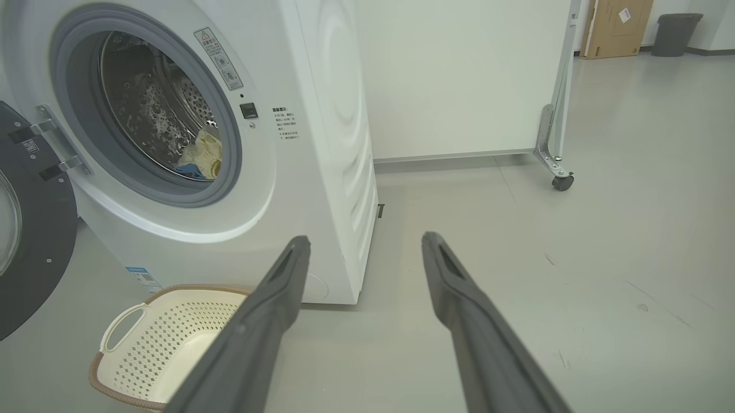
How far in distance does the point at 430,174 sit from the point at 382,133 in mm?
255

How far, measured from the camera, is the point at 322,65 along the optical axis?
1.460 ft

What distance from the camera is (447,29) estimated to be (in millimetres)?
843

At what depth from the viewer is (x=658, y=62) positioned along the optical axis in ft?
6.661

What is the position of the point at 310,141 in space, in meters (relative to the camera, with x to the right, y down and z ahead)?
(-0.083, -0.097, 0.417)

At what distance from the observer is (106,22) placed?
1.174ft

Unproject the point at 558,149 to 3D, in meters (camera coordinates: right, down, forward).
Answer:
(0.710, -0.216, 1.048)

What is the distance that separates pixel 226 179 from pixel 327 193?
0.618ft

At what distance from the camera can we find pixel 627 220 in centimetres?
77.4

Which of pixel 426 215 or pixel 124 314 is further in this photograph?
pixel 426 215

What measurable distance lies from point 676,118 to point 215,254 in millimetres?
1932

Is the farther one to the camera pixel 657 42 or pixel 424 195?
pixel 657 42

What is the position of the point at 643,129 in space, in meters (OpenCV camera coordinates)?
(1.199, -0.342, 1.193)

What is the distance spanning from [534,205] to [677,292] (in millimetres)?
387

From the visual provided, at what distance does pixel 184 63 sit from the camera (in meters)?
0.383

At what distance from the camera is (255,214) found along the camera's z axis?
0.537 meters

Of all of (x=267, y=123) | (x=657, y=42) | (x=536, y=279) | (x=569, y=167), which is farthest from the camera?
(x=657, y=42)

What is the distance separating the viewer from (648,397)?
1.442 ft

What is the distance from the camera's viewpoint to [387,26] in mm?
849

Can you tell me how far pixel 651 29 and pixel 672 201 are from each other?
2382 millimetres

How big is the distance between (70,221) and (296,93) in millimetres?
515

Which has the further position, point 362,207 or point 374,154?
point 374,154

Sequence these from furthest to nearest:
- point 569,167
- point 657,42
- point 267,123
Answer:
point 657,42 → point 569,167 → point 267,123
